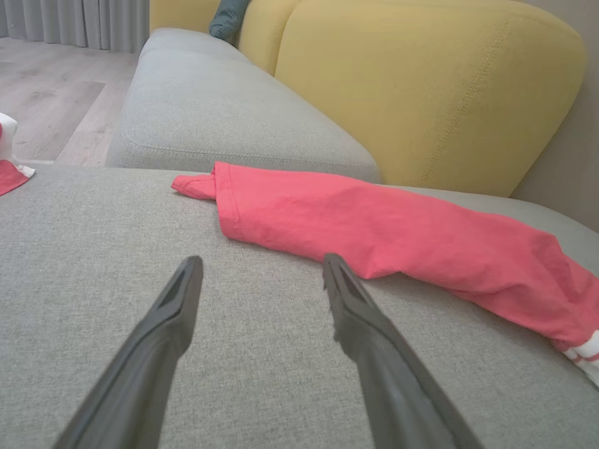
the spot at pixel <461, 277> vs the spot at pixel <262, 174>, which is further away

The spot at pixel <262, 174>

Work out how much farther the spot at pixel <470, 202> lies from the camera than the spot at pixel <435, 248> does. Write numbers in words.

Twenty-six centimetres

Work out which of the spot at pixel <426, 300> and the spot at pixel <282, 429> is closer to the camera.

The spot at pixel <282, 429>

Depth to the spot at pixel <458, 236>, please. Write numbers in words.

Twenty-seven centimetres

